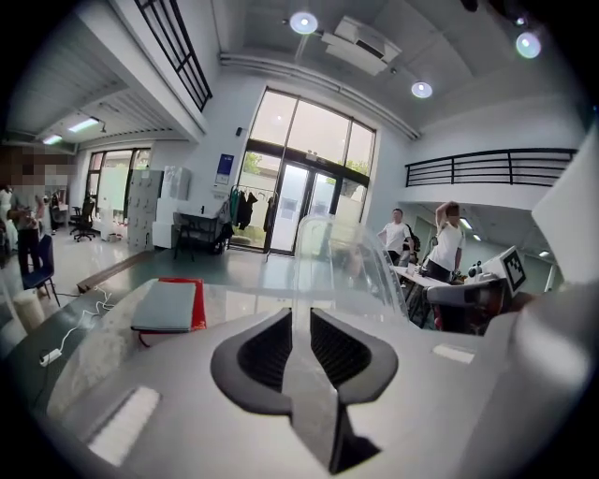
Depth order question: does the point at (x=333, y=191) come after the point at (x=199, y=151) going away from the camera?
Yes
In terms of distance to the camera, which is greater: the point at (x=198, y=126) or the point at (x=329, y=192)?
The point at (x=329, y=192)
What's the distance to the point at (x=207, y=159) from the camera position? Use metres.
2.49 meters
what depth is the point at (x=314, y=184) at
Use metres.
3.49 meters
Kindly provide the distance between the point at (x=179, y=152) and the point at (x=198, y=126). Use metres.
0.74 meters
